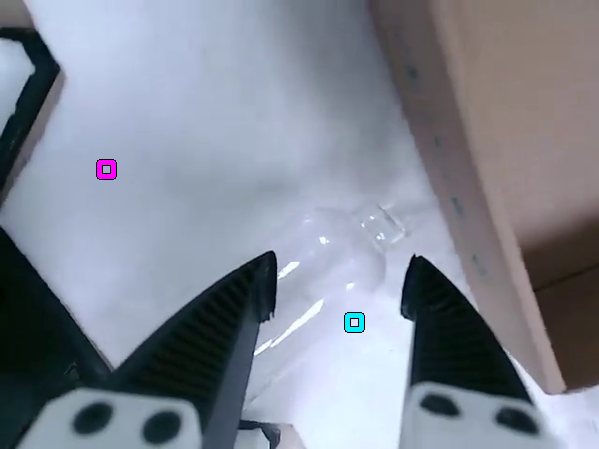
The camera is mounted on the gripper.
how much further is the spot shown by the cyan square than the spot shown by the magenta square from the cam 2.6 centimetres.
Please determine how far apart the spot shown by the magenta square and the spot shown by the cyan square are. 11.5 centimetres.
